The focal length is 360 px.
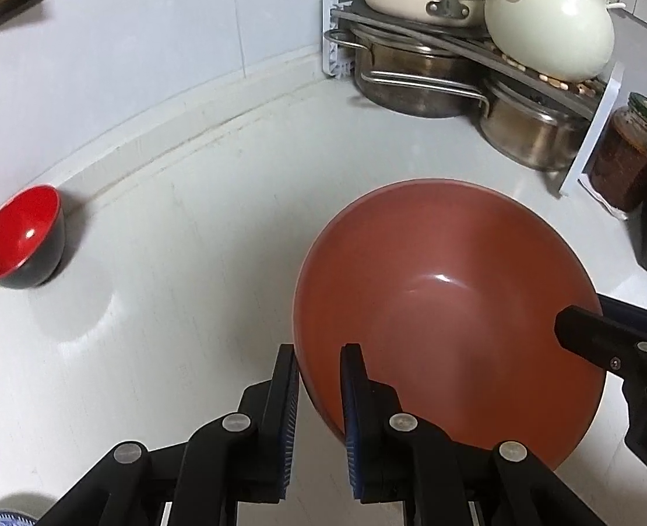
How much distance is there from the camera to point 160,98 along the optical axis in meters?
0.369

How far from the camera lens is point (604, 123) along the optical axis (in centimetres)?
25.5

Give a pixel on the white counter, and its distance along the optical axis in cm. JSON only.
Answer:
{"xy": [184, 217], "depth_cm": 34.1}

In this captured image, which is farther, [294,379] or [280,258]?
[280,258]

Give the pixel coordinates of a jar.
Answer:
(633, 153)

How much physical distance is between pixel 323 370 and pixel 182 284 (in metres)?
0.207

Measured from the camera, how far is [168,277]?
11.75 inches

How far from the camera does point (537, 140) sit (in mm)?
362

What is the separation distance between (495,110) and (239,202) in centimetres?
32.7

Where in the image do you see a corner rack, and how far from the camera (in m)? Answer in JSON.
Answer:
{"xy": [470, 42], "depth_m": 0.343}

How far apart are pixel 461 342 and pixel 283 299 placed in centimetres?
16.1

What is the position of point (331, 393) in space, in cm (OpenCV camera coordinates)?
(0.3, 4.7, 12.2)

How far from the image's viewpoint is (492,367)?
15.0 cm

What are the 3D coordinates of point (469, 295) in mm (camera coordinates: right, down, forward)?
(72, 16, 166)

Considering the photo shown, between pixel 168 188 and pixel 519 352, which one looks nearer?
pixel 519 352

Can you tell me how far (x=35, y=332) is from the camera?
0.851ft

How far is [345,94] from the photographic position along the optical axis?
49.2 cm

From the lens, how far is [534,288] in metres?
0.150

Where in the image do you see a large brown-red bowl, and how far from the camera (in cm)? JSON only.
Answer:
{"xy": [446, 311], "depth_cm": 16.4}

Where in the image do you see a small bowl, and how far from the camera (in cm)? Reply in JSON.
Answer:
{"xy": [21, 238], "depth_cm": 29.2}

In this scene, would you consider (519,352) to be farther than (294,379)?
Yes

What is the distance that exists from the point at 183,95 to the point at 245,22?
0.125 metres
